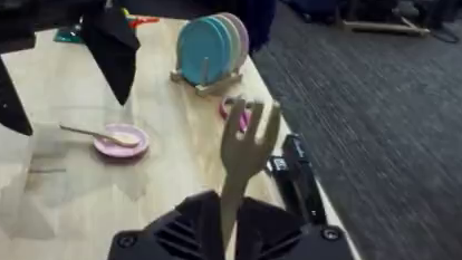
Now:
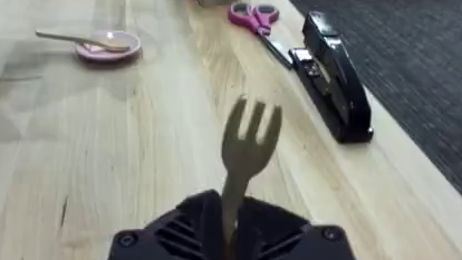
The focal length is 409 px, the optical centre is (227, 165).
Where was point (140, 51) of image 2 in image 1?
[147, 149]
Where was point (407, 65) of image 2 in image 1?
[368, 113]
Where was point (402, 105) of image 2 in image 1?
[360, 153]
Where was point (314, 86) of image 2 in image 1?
[287, 197]
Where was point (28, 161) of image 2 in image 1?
[63, 259]
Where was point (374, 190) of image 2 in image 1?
out of view
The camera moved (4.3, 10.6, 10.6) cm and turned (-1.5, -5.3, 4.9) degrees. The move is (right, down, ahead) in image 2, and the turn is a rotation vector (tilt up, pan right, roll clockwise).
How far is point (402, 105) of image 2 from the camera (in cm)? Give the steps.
In image 1: (360, 153)
Lens distortion: small
Without the rotation = (360, 153) rotated by (1.5, 5.3, -4.9) degrees = (401, 128)
Shift in y = 128 − 105 = 23 px
Pixels from centre = 128 − 165 = -37 px
Depth = (focal length × move down − pixels from centre × move ahead) / shift = (409 × 10.6 − (-37) × 10.6) / 23 = (4335.4 − (-392.2)) / 23 = 4727.6 / 23 = 205.5 cm
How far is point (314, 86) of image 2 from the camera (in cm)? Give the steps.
In image 1: (287, 197)
Lens distortion: small
Without the rotation = (287, 197) rotated by (1.5, 5.3, -4.9) degrees = (328, 180)
Shift in y = 180 − 86 = 94 px
Pixels from centre = 180 − 165 = 15 px
Depth = (focal length × move down − pixels from centre × move ahead) / shift = (409 × 10.6 − 15 × 10.6) / 94 = (4335.4 − 159) / 94 = 4176.4 / 94 = 44.4 cm
